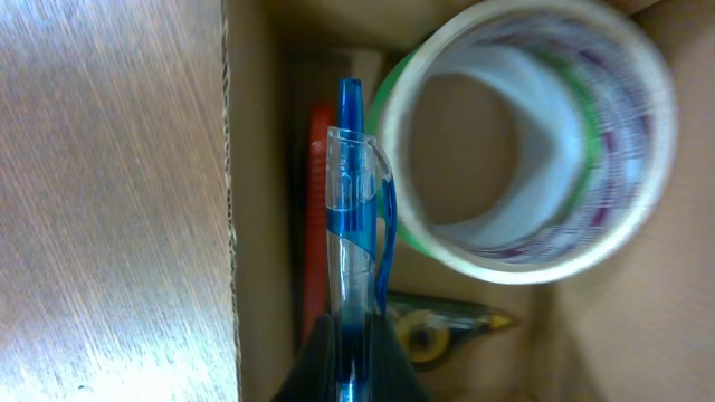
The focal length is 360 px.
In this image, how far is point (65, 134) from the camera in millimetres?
182

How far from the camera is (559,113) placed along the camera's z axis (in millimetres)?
150

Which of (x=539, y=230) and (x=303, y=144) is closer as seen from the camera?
(x=539, y=230)

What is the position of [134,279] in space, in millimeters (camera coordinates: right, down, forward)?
(-118, 43, 193)

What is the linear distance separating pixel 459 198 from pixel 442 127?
0.124 feet

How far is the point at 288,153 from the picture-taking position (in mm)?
175

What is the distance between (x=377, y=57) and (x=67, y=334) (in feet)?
0.73

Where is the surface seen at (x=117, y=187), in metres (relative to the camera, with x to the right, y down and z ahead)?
(-0.122, -0.007, 0.186)

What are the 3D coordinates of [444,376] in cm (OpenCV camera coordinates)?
(5.1, 10.1, 20.5)

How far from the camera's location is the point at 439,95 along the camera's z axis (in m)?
0.18

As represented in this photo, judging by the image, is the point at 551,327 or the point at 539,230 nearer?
the point at 539,230

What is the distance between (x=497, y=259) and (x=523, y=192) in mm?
64

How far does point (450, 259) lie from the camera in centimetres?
12.6

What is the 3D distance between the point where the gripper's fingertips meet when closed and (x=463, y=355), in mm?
136

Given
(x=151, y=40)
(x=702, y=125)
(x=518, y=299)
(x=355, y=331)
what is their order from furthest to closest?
(x=518, y=299) → (x=151, y=40) → (x=702, y=125) → (x=355, y=331)

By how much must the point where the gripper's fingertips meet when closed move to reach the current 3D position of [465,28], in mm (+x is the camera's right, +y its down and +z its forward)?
(35, -88, 17)

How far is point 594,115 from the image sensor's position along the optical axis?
133 mm

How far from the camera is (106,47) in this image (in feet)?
0.58

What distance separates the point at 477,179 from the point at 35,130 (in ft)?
0.75

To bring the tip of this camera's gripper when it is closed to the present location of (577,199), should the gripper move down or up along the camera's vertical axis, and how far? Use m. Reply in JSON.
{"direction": "up", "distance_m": 0.035}

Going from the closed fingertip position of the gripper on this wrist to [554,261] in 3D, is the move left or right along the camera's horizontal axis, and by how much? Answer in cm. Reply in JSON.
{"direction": "right", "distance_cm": 6.8}

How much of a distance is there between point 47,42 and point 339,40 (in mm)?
143

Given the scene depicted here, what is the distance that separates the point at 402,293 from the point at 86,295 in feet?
0.56

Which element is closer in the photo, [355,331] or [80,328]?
[355,331]

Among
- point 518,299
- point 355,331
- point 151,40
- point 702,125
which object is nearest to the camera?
point 355,331

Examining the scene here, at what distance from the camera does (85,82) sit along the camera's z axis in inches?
7.04

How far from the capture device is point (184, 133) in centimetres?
18.3
